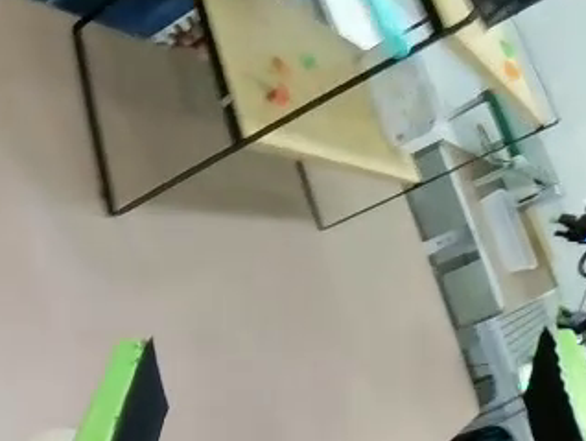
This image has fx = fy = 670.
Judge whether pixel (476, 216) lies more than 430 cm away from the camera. No.
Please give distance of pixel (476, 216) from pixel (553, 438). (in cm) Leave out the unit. 212.6
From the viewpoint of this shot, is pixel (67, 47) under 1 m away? Yes.
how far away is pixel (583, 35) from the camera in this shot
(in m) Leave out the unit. 3.491
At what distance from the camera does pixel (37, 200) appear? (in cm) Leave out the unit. 52.5
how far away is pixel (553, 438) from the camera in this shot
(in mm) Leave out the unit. 116
